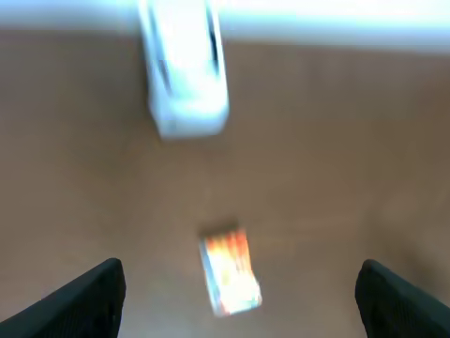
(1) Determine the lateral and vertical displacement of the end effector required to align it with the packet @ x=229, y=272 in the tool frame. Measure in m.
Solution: 0.010 meters to the left, then 0.167 meters down.
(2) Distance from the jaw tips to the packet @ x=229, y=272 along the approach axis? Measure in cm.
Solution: About 17.0 centimeters.
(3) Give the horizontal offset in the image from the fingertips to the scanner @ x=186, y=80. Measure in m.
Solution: 0.057 meters to the left.
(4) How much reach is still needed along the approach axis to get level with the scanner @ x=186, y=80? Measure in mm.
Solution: About 266 millimeters.
